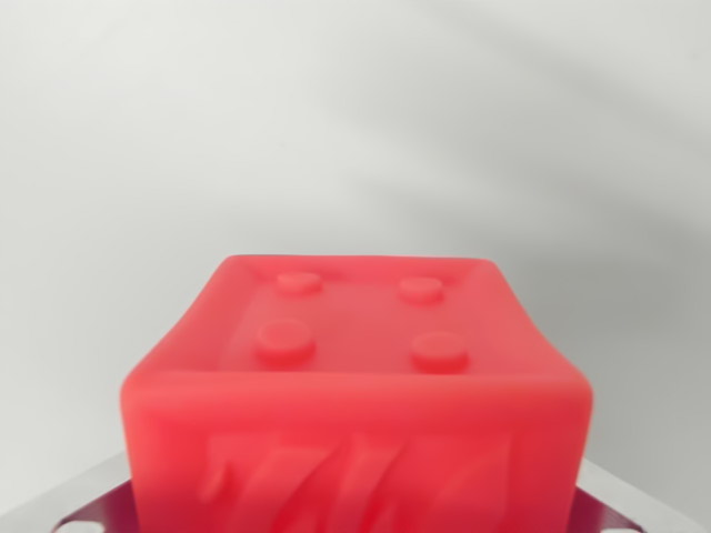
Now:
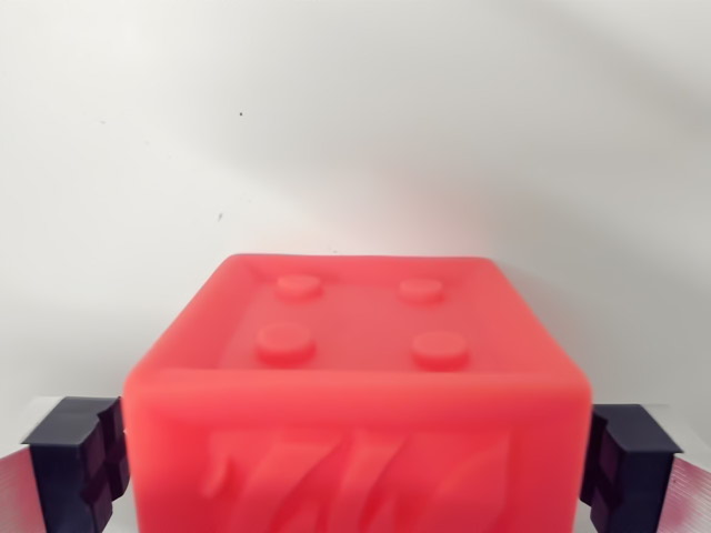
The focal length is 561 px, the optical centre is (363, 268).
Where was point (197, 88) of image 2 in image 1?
[271, 87]
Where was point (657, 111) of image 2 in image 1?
[474, 87]
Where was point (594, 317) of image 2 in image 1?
[458, 186]
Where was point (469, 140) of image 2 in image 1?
[392, 104]
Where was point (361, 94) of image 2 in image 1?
[343, 86]
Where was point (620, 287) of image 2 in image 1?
[468, 171]
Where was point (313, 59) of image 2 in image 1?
[321, 72]
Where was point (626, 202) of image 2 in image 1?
[466, 130]
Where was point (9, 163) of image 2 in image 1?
[187, 125]
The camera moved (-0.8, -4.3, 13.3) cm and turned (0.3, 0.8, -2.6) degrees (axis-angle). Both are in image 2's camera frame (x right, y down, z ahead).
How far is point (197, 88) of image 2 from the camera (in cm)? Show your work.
Same point in image 1: (271, 87)
Lens distortion: small
With the camera's turn undone = (271, 87) rotated by (-0.3, -0.8, 2.6) degrees = (271, 86)
Shift in x = 271 - 197 = 74 px
Pixels from centre = 271 - 363 = -92 px
Depth = (focal length * move right - pixels from centre * move ahead) / shift = (561 * (-0.8) - (-92) * 13.3) / 74 = (-448.8 - (-1223.6)) / 74 = 774.8 / 74 = 10.5 cm
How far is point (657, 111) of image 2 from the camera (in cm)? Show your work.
Same point in image 1: (474, 87)
Lens distortion: small
With the camera's turn undone = (474, 87) rotated by (-0.3, -0.8, 2.6) degrees = (474, 96)
Shift in x = 474 - 657 = -183 px
Pixels from centre = 474 - 363 = 111 px
Depth = (focal length * move right - pixels from centre * move ahead) / shift = (561 * (-0.8) - 111 * 13.3) / (-183) = (-448.8 - 1476.3) / (-183) = -1925.1 / (-183) = 10.5 cm
